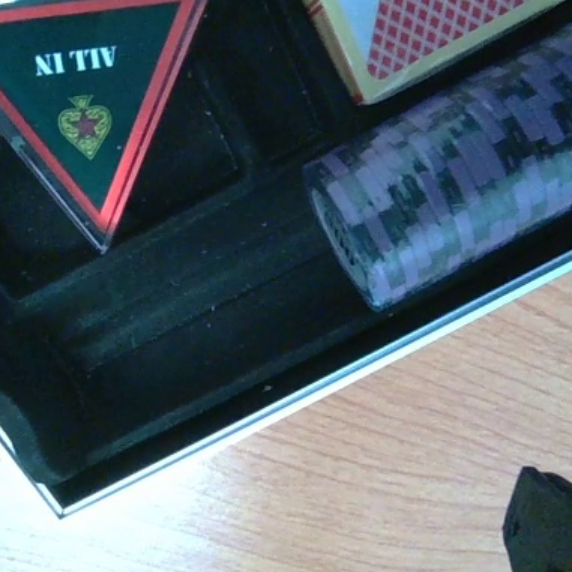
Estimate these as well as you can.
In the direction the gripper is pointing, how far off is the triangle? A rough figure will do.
Roughly 74 millimeters.

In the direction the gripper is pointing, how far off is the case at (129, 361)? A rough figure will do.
Roughly 73 millimeters.

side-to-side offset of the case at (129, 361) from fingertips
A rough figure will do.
Left by 31 millimeters.

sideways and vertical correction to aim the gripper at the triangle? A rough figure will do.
Left by 40 millimeters, up by 61 millimeters.

